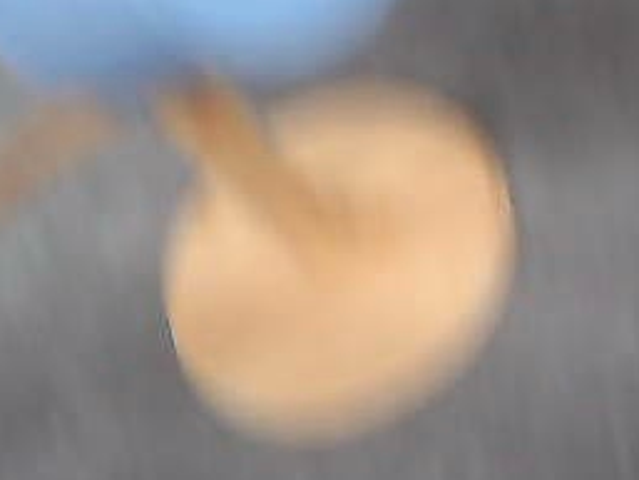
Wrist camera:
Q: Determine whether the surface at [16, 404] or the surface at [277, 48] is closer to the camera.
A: the surface at [277, 48]
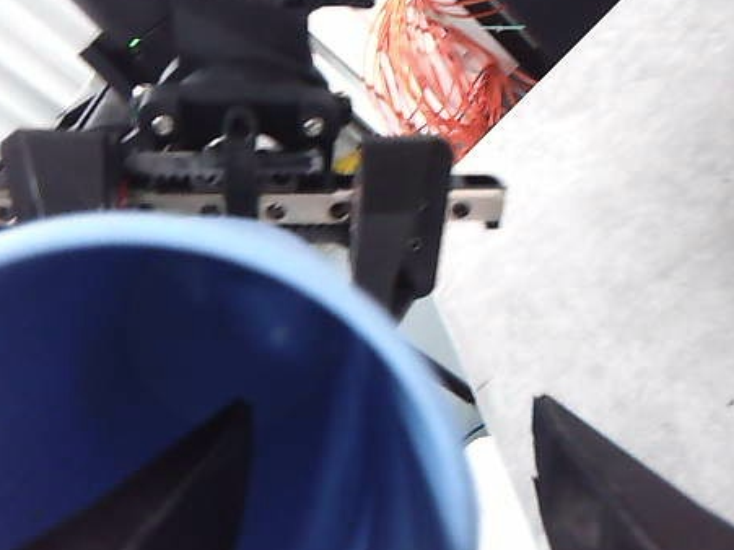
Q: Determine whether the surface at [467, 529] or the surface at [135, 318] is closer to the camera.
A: the surface at [467, 529]
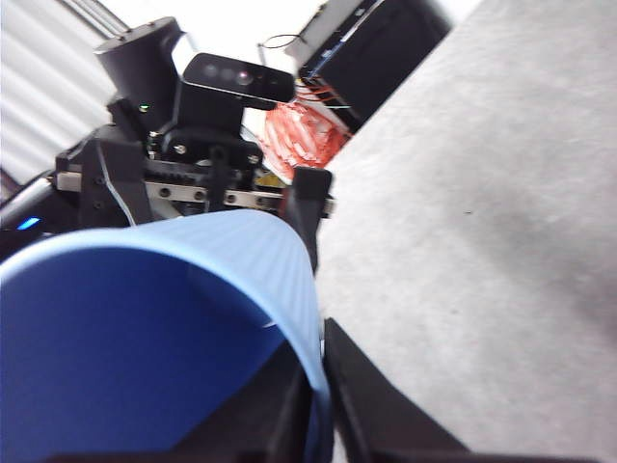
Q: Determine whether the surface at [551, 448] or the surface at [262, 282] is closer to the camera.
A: the surface at [262, 282]
